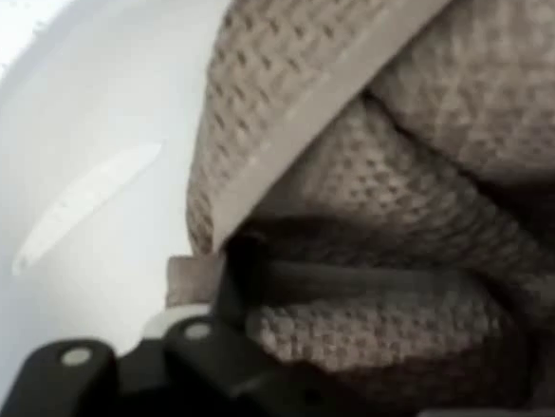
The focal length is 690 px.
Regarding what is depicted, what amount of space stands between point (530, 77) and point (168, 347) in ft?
0.23

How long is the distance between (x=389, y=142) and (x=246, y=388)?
0.154ft

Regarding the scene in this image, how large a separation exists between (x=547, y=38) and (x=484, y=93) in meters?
0.01

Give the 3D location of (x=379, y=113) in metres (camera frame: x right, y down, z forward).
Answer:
(0.017, -0.016, 0.116)

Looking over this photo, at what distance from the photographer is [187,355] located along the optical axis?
0.11m

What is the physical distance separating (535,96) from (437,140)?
1.9 centimetres

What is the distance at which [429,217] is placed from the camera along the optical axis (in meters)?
0.12

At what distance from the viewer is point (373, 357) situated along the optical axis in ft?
0.41

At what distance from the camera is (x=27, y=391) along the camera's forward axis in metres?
0.10

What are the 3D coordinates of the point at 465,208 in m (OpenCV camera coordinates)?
(0.033, 0.000, 0.121)

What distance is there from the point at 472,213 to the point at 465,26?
3.6 centimetres

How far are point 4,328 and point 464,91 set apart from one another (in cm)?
9.6

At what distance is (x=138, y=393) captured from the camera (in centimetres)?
11.0

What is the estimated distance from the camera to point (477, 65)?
102 mm

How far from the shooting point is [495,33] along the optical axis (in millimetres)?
98

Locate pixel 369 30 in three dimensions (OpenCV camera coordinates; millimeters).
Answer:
(14, -27, 103)

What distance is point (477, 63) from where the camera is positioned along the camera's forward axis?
0.10 metres

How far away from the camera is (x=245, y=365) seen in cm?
10.2
